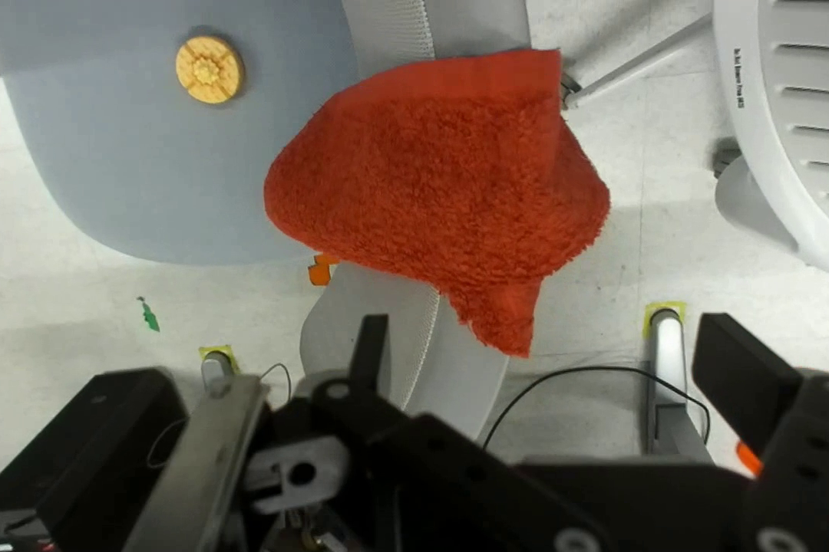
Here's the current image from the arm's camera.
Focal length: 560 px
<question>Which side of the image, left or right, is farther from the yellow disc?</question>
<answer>right</answer>
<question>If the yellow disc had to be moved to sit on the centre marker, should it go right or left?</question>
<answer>right</answer>
